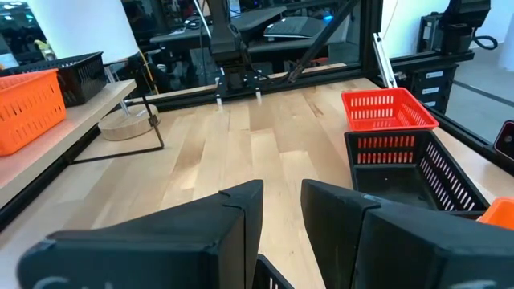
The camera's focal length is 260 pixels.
Is the orange shelf basket at x=33, y=111 at a distance of less than 0.2 meters from the tips of the gripper fingers?

nope

Along the approach direction, how far must the gripper still advance to reach the black basket at x=407, y=172?

around 0.231 meters

For alignment with the black basket at x=407, y=172, what lateral step should the arm take?

0.196 meters to the right

